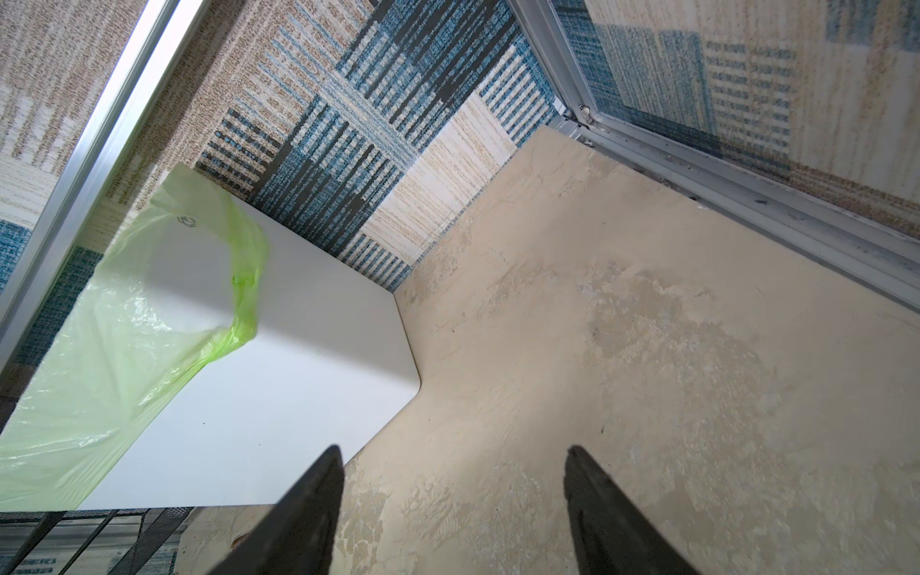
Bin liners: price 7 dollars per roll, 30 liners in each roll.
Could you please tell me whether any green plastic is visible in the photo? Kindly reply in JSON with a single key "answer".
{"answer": "yes"}
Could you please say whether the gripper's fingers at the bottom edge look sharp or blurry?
They look blurry.
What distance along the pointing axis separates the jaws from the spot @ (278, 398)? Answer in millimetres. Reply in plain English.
Only counting the approach direction, the spot @ (278, 398) is forward of the fingertip plane by 186 mm.
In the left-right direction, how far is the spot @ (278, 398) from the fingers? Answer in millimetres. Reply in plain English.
I need to move sideways to line up with the spot @ (278, 398), and the move is 176 mm left.
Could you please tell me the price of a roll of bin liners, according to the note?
7 dollars
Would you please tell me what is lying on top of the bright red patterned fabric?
The patterned fabric isn't bright red; it is mostly blue, beige and white.
